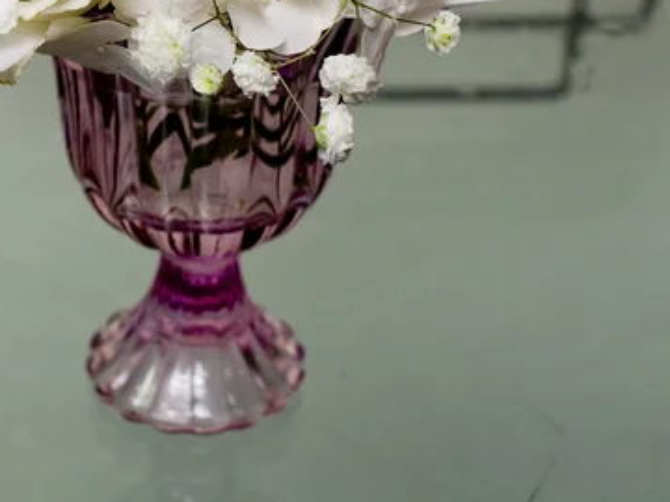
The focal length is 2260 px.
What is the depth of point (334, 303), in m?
0.670
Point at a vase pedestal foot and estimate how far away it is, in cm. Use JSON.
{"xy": [196, 352], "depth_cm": 62.7}
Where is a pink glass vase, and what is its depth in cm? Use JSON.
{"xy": [198, 237], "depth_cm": 59.1}
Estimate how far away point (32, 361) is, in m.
0.644
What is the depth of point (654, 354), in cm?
64.5
